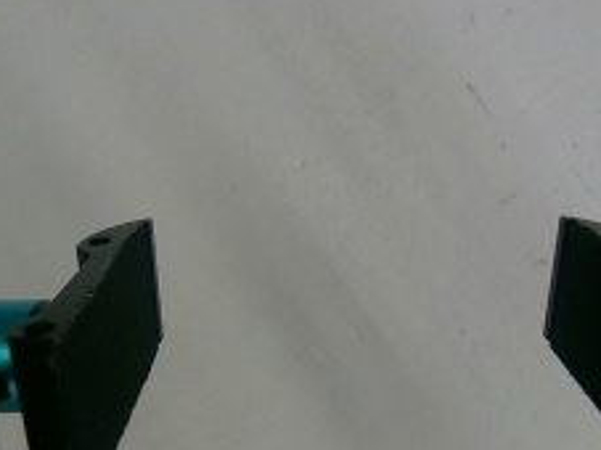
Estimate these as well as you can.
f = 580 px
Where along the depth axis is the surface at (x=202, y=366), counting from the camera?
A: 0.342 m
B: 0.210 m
B: 0.210 m
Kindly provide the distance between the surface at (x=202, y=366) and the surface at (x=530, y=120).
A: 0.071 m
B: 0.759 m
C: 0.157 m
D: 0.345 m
C: 0.157 m
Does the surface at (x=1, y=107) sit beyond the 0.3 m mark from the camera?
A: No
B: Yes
A: No
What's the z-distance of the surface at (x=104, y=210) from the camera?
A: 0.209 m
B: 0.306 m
A: 0.209 m
